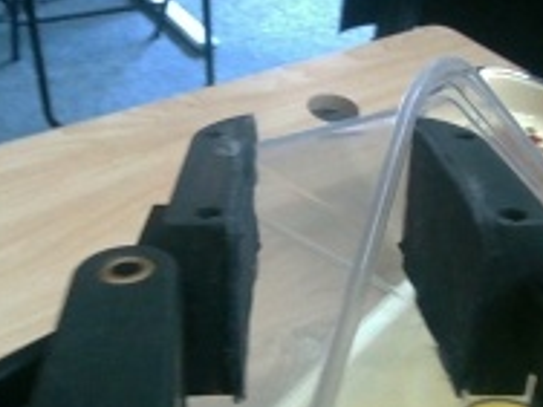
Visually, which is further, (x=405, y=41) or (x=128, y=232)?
(x=405, y=41)

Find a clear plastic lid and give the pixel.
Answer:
(374, 238)

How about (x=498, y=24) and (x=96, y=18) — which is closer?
(x=498, y=24)

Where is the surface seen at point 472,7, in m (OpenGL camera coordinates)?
(0.547, 0.536, -1.667)

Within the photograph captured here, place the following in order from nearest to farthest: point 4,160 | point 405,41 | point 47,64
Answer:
point 4,160 < point 405,41 < point 47,64

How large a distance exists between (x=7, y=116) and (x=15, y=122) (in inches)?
1.42

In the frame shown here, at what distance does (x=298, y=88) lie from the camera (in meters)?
0.613

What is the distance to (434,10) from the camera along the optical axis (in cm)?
162.0

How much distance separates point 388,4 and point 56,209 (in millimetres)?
1365

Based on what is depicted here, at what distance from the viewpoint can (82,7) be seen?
195.3cm

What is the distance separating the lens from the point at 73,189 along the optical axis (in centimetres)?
47.4

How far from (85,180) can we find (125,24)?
1.570 meters

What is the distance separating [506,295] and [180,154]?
1.494 ft

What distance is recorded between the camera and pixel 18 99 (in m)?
1.593

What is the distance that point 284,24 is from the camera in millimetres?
2030

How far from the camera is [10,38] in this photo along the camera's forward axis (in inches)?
70.98

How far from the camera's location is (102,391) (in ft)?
0.183

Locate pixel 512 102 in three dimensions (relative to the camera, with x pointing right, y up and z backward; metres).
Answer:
(0.164, 0.069, -0.422)
